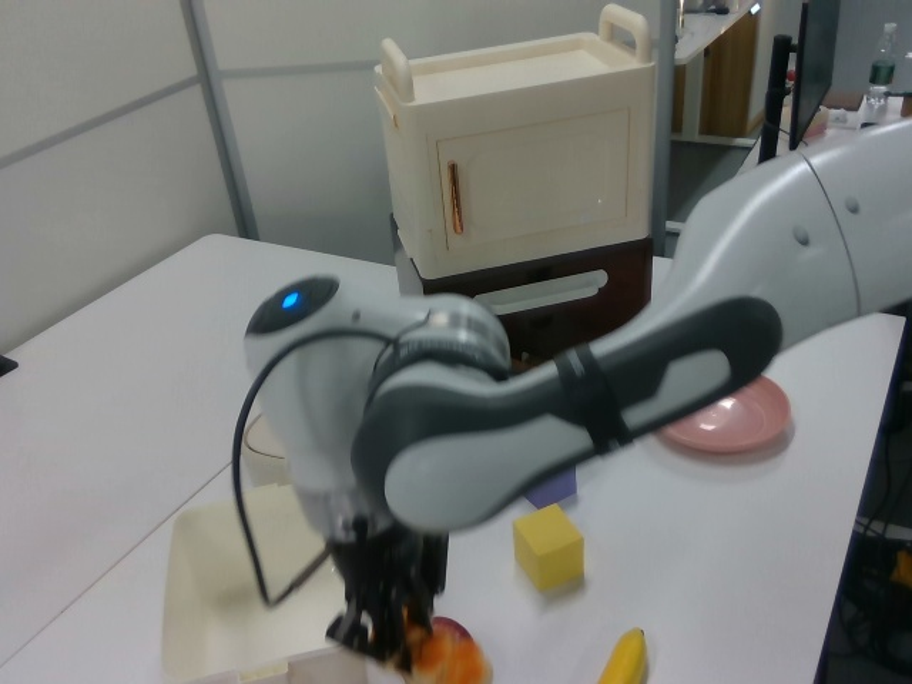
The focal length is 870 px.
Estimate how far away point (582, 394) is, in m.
0.48
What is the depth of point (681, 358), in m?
0.48
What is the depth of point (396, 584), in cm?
69.1
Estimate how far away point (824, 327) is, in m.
0.53
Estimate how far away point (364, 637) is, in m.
0.68
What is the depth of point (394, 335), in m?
0.57
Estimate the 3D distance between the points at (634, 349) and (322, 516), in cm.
27.1
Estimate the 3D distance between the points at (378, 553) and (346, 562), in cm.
2.7
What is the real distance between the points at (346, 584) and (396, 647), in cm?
8.2
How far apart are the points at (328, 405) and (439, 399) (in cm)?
10.7
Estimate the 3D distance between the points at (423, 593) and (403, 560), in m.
0.08
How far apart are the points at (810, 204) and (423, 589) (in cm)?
43.2
